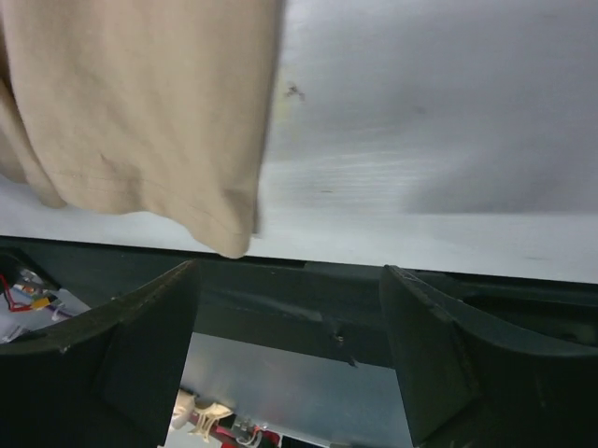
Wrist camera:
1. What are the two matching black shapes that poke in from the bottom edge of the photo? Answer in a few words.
the gripper's fingers
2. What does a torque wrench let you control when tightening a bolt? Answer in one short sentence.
It lets you control how much turning force is applied to the bolt.
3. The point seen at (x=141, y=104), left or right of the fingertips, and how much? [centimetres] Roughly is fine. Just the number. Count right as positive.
-7
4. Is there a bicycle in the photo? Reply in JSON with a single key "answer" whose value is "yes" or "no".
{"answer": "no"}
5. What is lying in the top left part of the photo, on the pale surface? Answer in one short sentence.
It is a piece of tan cloth.
